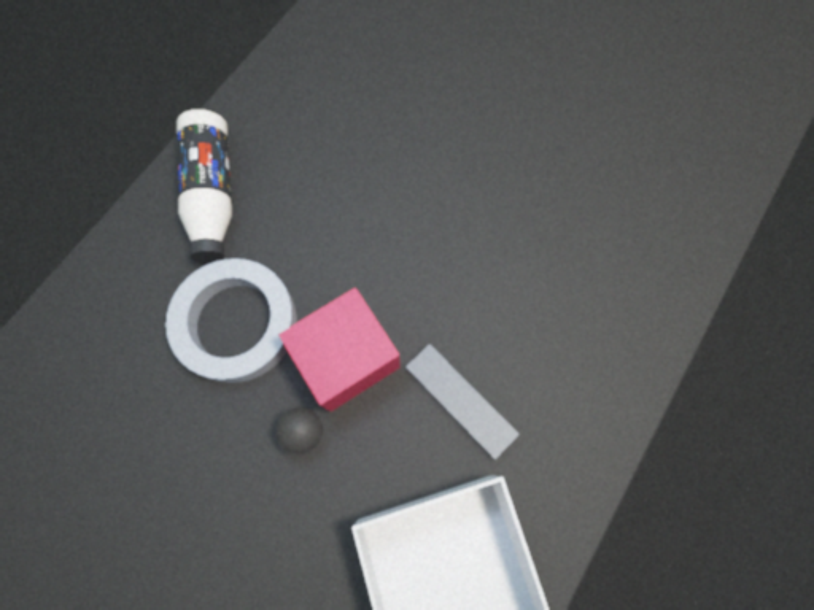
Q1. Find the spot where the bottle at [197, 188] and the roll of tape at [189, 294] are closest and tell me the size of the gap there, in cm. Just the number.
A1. 0.5

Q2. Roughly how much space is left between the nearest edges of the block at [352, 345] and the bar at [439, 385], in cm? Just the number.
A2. 0.6

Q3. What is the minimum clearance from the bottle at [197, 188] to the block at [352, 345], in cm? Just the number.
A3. 10.8

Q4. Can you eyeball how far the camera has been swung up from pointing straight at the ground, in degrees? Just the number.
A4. 17

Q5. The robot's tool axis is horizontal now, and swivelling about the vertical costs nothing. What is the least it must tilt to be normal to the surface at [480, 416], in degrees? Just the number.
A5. 90

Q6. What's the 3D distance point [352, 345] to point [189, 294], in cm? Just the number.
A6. 16.8

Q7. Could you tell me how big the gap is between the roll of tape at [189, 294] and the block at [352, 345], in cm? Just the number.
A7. 0.5

